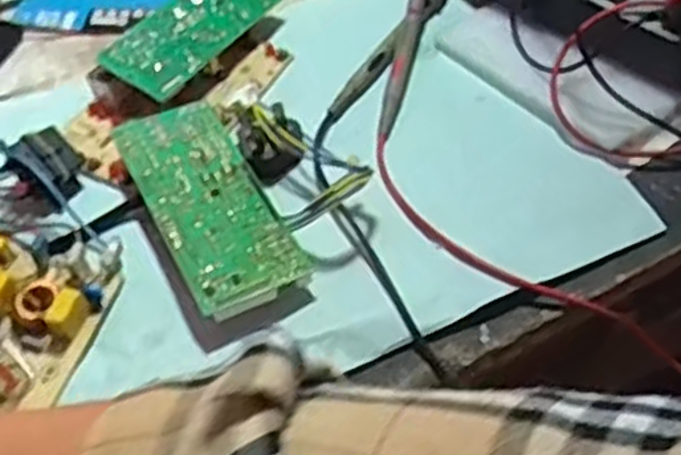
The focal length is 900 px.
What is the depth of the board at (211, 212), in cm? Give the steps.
Edges: (162, 111), (265, 303)
Real span ≈ 11.0 cm
Apparent span = √((265 − 162)² + (303 − 111)²) = 218 px
Depth = focal length × real span / apparent span = 900 × 11.0 / 218 = 45.4 cm
